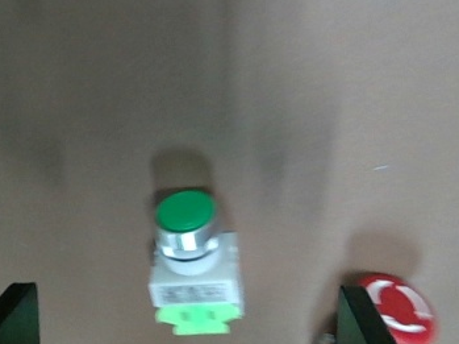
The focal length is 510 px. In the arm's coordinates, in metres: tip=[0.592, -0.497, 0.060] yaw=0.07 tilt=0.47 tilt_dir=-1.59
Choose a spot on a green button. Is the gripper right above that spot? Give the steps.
Green button: at (187, 210)
Where the gripper would land: (197, 226)
Error right in the picture: about -0.005 m
Error up in the picture: about 0.002 m
Picture right, in the arm's axes = (cos(yaw), sin(yaw)) = (cos(0.07), sin(0.07)) = (0.998, 0.070)
Picture up, in the arm's axes = (-sin(yaw), cos(yaw)) = (-0.070, 0.998)
Move = error right * picture right + error up * picture up = -0.005 * (0.998, 0.070) + 0.002 * (-0.070, 0.998) = (-0.005, 0.002) m
New position = tip + move = (0.592, -0.497) + (-0.005, 0.002) = (0.587, -0.495) m
Length of the move = sqrt((-0.005)^2 + 0.002^2) = 0.005 m
Lined up (within 0.02 m)? 0.005 < 0.02, so yes
